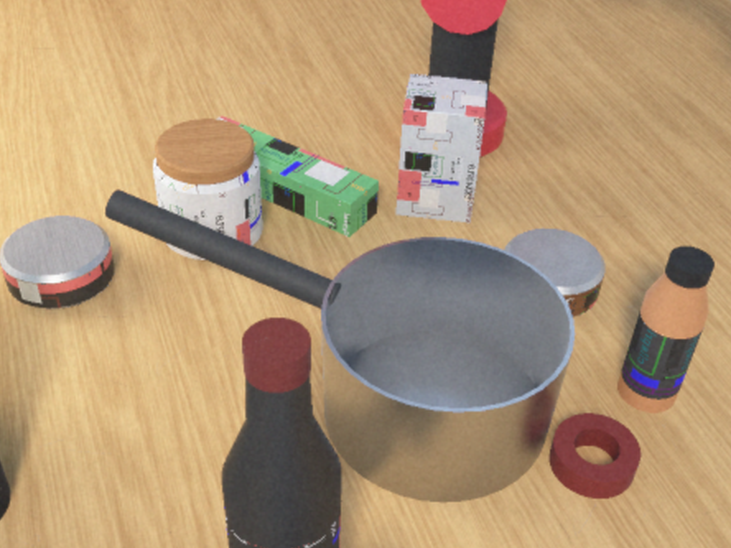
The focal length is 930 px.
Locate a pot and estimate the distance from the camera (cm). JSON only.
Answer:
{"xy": [415, 349], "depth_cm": 72.7}

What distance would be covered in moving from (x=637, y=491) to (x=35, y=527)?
40.0 centimetres

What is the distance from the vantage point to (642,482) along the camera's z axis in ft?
2.10

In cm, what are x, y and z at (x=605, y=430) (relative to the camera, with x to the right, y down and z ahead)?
(16.9, 11.0, 65.0)

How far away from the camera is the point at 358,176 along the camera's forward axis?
84.3 cm

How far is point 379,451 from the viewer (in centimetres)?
60.6

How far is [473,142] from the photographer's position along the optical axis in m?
0.80

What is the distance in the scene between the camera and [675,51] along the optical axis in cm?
113.7

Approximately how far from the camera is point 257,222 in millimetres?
809

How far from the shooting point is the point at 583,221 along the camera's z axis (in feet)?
2.85

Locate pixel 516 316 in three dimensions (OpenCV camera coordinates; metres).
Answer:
(0.114, 0.032, 0.698)

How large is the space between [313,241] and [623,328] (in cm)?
27.7

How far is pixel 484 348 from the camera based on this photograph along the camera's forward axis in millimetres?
730

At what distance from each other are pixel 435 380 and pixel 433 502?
108 mm
